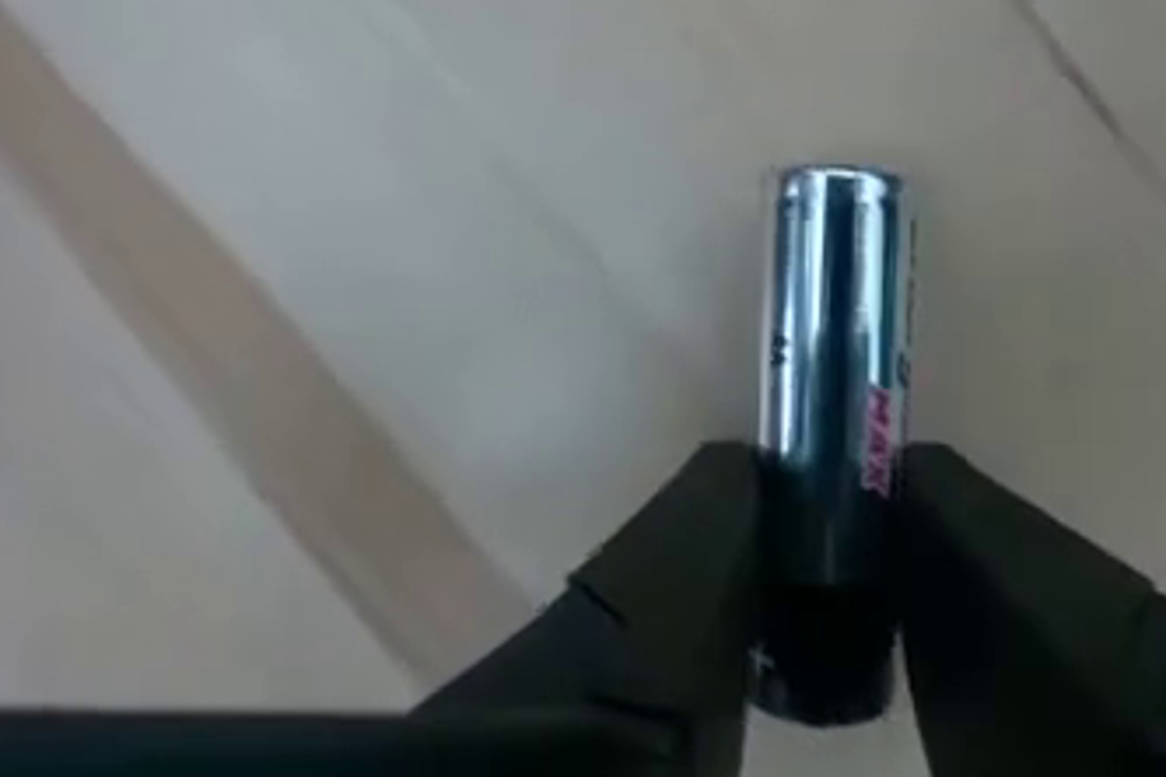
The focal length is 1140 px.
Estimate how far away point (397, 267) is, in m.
0.107
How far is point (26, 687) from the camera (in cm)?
11.5
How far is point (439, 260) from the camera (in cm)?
10.7
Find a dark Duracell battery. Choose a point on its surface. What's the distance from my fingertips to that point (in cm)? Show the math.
Where the fingertips would meet: pixel (830, 499), depth ≈ 11.0 cm
Dark Duracell battery: pixel (842, 232), depth ≈ 9.4 cm
Forward = object depth - fingertip depth = 9.4 - 11.0 = -1.6 cm
Right of the fingertips ≈ 0.0 cm
Down from the fingertips ≈ -2.5 cm
Total distance = sqrt(forward^2 + right^2 + down^2) = sqrt((-1.6)^2 + 0.0^2 + (-2.5)^2) = 3.0 cm
